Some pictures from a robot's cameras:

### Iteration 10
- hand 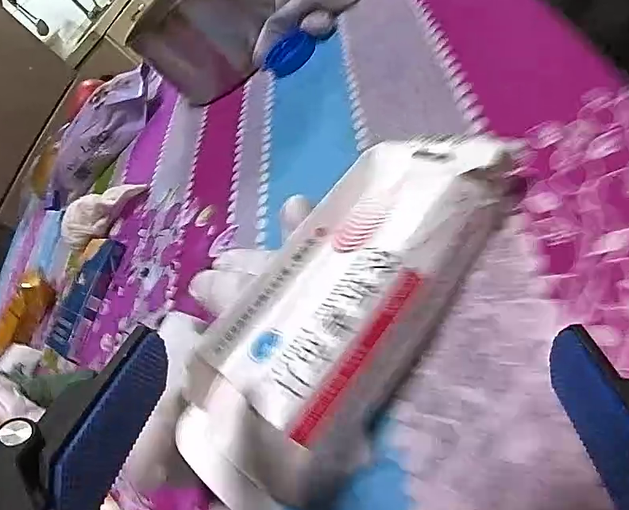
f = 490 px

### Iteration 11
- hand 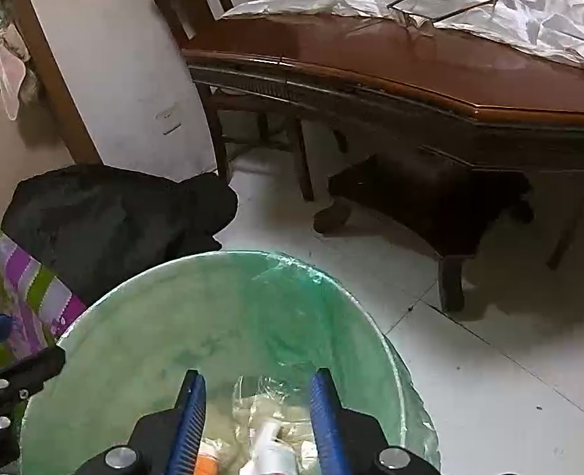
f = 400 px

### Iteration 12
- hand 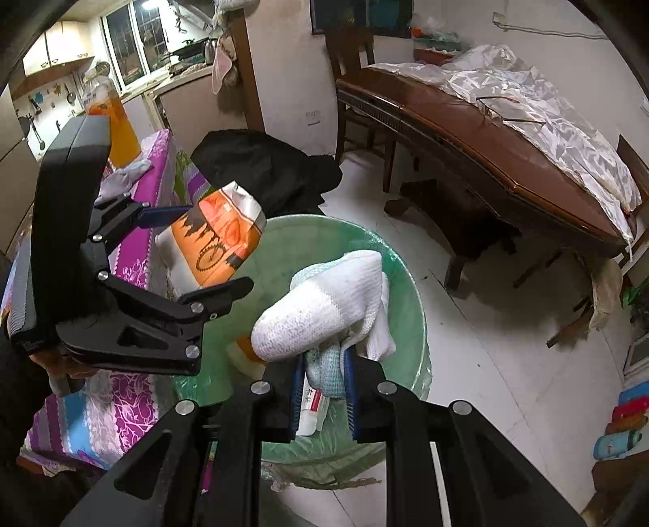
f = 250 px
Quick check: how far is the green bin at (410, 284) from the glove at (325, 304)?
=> 16.1 centimetres
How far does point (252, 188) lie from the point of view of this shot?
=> 117.8 centimetres
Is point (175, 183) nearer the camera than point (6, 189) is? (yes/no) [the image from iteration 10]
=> Yes
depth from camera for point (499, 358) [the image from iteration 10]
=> 14.3 centimetres
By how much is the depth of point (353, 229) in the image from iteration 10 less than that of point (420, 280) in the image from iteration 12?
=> 90.5 centimetres
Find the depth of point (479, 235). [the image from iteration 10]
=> 16.1 centimetres
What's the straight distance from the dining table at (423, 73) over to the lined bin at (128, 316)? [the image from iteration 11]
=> 42.7 centimetres
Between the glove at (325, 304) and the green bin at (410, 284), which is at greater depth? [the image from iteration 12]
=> The green bin
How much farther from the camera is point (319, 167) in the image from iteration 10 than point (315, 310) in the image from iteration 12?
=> 16.5 centimetres
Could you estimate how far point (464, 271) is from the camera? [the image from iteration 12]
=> 107.8 centimetres
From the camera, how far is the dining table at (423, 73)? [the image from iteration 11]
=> 45.5 centimetres
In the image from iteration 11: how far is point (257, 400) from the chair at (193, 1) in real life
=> 153.0 centimetres
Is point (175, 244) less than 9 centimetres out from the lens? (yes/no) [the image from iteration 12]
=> No
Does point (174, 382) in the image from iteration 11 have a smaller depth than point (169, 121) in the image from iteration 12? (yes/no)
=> Yes
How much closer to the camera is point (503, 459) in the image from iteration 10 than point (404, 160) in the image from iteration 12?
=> 144.8 centimetres
